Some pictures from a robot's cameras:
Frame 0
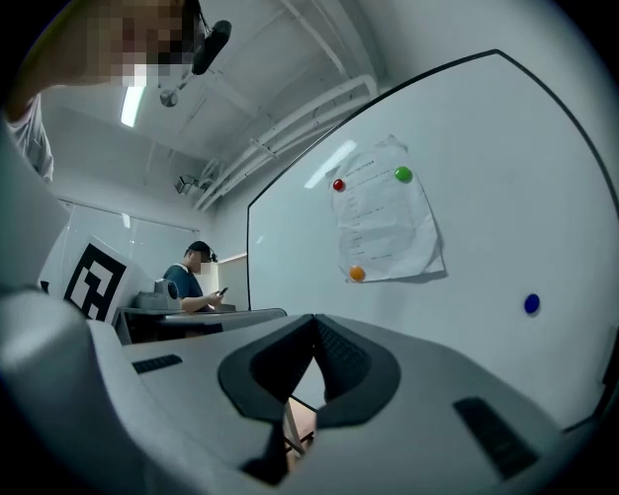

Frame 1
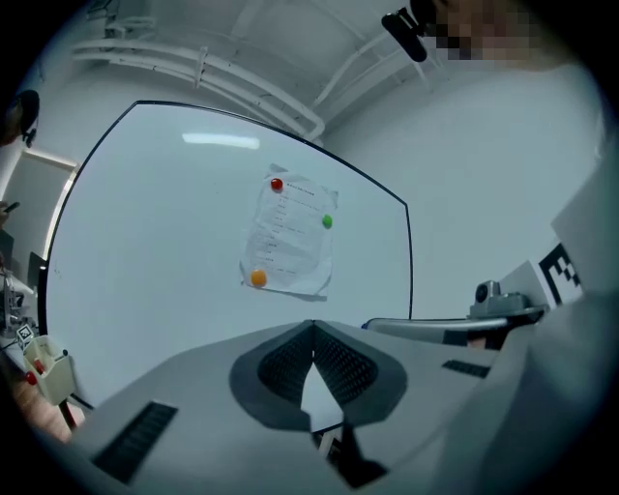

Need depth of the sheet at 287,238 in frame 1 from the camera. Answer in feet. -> 1.1
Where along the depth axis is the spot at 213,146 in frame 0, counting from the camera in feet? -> 6.7
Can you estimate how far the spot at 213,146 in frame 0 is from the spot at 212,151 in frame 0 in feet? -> 0.5
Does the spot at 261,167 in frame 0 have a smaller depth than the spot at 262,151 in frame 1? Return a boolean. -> false
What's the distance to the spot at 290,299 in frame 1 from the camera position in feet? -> 1.0
